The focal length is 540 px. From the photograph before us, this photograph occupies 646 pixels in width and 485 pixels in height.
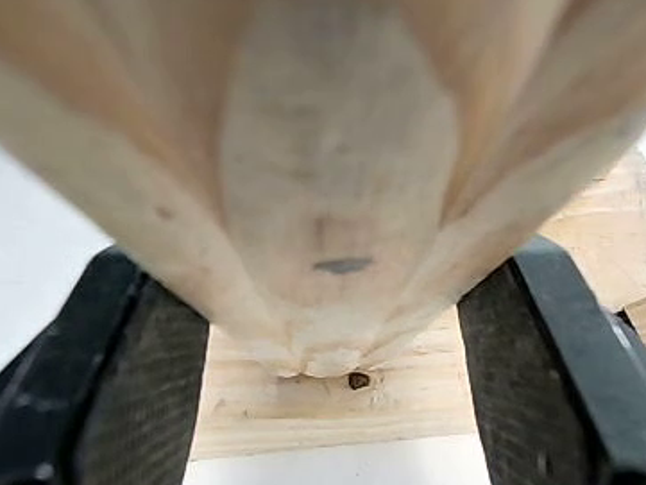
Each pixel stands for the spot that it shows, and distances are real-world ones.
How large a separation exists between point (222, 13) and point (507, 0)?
2.3 centimetres

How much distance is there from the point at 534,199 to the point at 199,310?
47mm

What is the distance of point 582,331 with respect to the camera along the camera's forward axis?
0.061 meters

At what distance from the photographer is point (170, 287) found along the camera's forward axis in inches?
2.76

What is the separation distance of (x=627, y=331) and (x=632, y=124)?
23 millimetres

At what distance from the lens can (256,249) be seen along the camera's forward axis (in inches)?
2.40

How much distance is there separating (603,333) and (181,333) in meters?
0.052

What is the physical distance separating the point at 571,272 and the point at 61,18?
0.199ft

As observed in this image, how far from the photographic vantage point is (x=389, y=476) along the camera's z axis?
0.188m

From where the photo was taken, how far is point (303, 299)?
2.86 inches

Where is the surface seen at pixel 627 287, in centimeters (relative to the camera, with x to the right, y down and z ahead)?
(11.4, 1.7, 20.5)

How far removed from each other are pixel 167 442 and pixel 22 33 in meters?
0.052

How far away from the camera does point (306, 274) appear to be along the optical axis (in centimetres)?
6.7

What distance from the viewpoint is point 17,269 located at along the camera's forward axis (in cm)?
21.9

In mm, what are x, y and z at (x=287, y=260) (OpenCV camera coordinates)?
(-4, 2, 63)

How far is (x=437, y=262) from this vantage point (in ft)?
0.223

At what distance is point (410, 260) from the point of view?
6.6cm

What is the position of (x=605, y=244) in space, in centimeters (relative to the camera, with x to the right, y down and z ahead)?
(11.2, 0.0, 21.6)
